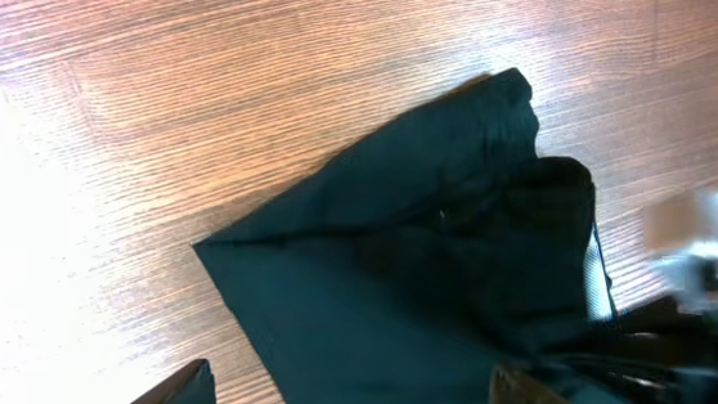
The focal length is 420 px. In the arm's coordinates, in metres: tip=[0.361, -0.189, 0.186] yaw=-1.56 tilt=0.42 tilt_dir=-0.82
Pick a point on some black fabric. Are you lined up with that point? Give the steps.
Black fabric: pixel (399, 274)
Where the gripper would land: (262, 231)
Offset right in the picture ≈ 0.101 m
Offset up in the picture ≈ -0.037 m
Picture right, in the arm's axes = (cos(yaw), sin(yaw)) = (cos(-1.56), sin(-1.56)) = (0.011, -1.000)
Picture up, in the arm's axes = (-sin(yaw), cos(yaw)) = (1.000, 0.011)
Move = offset right * picture right + offset up * picture up = 0.101 * (0.011, -1.000) + (-0.037) * (1.000, 0.011) = (-0.036, -0.101) m
New position = tip + move = (0.361, -0.189) + (-0.036, -0.101) = (0.325, -0.290) m
Length of the move = sqrt((-0.036)^2 + (-0.101)^2) = 0.107 m
Lined up (within 0.02 m)? 0.107 >= 0.02, so no
